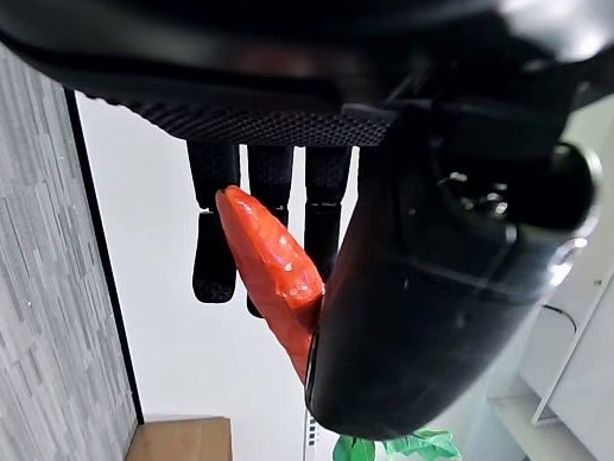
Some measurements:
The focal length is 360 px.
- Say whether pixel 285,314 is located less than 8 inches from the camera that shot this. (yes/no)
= Yes.
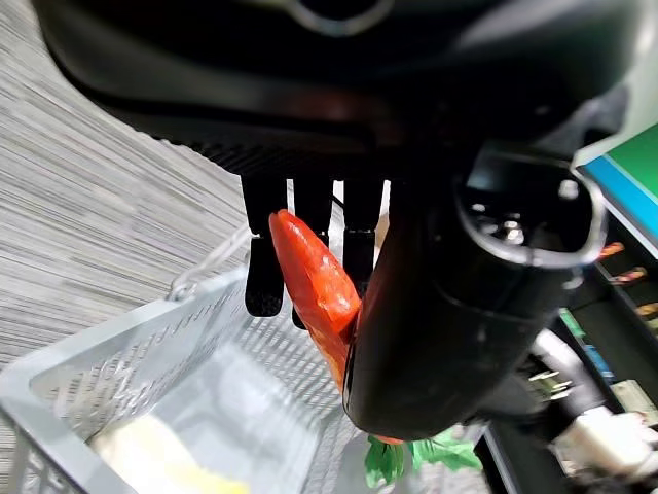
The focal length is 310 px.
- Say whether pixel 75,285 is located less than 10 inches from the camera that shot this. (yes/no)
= No.
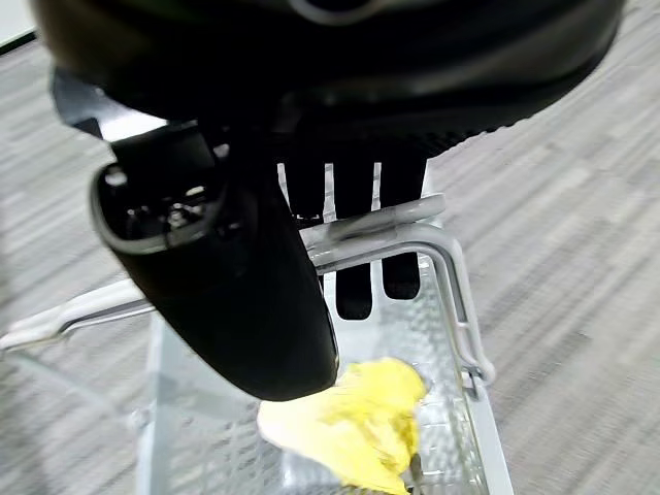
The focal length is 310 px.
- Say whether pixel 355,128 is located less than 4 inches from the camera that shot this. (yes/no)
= Yes.
